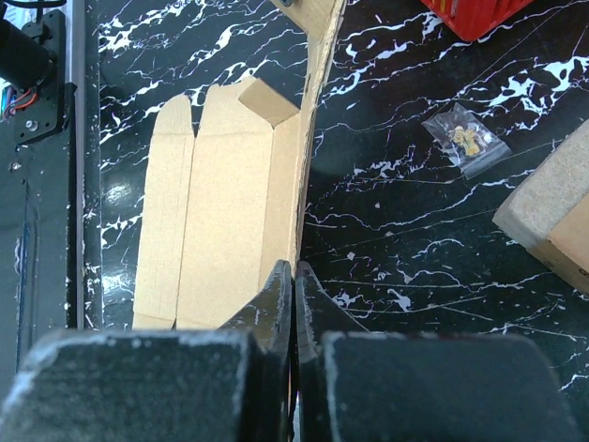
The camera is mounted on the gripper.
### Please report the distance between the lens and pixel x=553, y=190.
23.2 cm

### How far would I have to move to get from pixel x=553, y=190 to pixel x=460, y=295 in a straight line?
9.7 cm

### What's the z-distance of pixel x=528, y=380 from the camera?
3.1 cm

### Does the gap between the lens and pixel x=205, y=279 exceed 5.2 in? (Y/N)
Y

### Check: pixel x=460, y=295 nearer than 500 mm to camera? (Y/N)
Y

